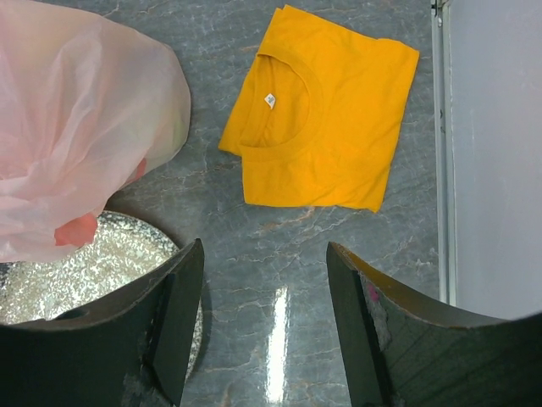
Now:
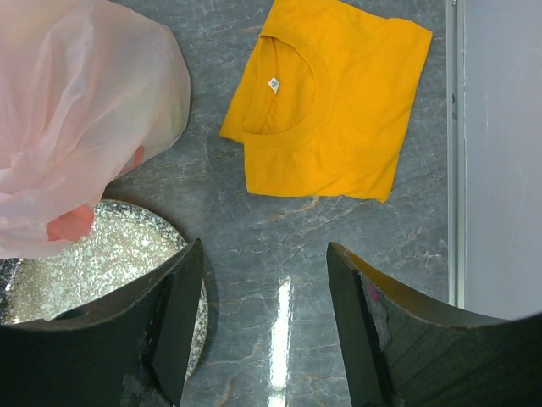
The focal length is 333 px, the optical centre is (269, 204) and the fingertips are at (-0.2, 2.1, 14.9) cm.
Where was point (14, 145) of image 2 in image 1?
[30, 155]
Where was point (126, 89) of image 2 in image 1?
[131, 104]
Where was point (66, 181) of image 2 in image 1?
[77, 189]
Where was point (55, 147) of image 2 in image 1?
[66, 158]
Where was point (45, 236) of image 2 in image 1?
[53, 241]
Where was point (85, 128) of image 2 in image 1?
[94, 140]
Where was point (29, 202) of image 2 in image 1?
[44, 208]
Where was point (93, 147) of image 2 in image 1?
[100, 158]
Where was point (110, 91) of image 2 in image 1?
[117, 106]
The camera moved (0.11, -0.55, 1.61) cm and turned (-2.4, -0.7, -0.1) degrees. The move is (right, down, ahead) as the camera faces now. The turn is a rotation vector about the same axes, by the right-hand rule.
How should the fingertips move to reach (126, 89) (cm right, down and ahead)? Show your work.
Match in image 1: (131, 104)
Lens distortion: small
Without the rotation = (131, 104) rotated by (2.4, 0.7, 0.1) degrees = (134, 89)
Parallax in x = 134 - 126 = 8 px, too small to triangulate
Depth by eye ≈ 30.6 cm
Right of the camera ≈ -13.3 cm
Down from the camera ≈ -10.7 cm
Offset = (right, down, depth) - fingertips = (-13.3, -10.7, 30.6) - (-0.2, 2.1, 14.9) = (-13.1, -12.8, 15.7) cm
Between the fingers? no
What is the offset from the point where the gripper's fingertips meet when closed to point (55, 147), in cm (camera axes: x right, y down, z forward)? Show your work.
Match in image 1: (66, 158)
Lens distortion: small
Without the rotation = (66, 158) rotated by (2.4, 0.7, 0.1) degrees = (70, 144)
Parallax in x = 70 - 55 = 15 px
Pixels from centre = 70 - 269 = -199 px
Depth = (focal length · move right - pixels from centre · move ahead) / parallax = (333 · 0.11 - (-199) · 1.61) / 15 = (36.63 - (-320.39)) / 15 = 357.02 / 15 = 23.8 cm
Right of the camera ≈ -15.5 cm
Down from the camera ≈ -4.1 cm
Offset = (right, down, depth) - fingertips = (-15.5, -4.1, 23.8) - (-0.2, 2.1, 14.9) = (-15.3, -6.2, 8.9) cm
Between the fingers? no
